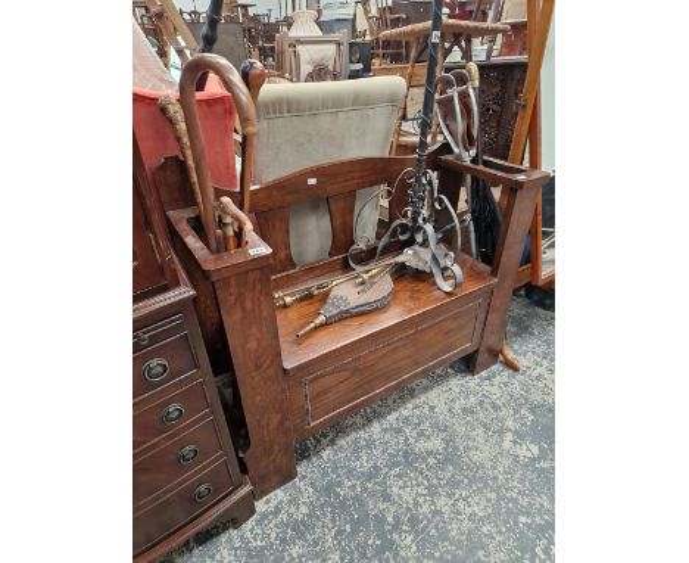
<question>Estimate how far from the lens the wooden armrest at x=496, y=171 is. No need to be exact. Use a full sentence.</question>
<answer>From where the picture was taken, the wooden armrest at x=496, y=171 is about 1.8m away.</answer>
<question>Estimate how far from the lens the wooden walking stick with curved handle at x=198, y=134 is. No need to be exact. Use a full sentence.</question>
<answer>From where the picture was taken, the wooden walking stick with curved handle at x=198, y=134 is about 1.1m away.</answer>
<question>Estimate how far from the lens pixel x=292, y=143 is. No need to be exact. Use a full sentence.</question>
<answer>From where the picture was taken, pixel x=292, y=143 is about 1.6m away.</answer>
<question>Estimate how far from the lens pixel x=539, y=351 is. No need to be exact. Use a full sentence.</question>
<answer>From where the picture was taken, pixel x=539, y=351 is about 2.2m away.</answer>
<question>Estimate how far from the lens pixel x=382, y=294 is. No need to be exact. Use a full sentence.</question>
<answer>From where the picture was taken, pixel x=382, y=294 is about 1.7m away.</answer>
<question>Estimate how far from the lens pixel x=396, y=414 is. No need to be exact. Use a full sentence.</question>
<answer>From where the picture was taken, pixel x=396, y=414 is about 1.9m away.</answer>
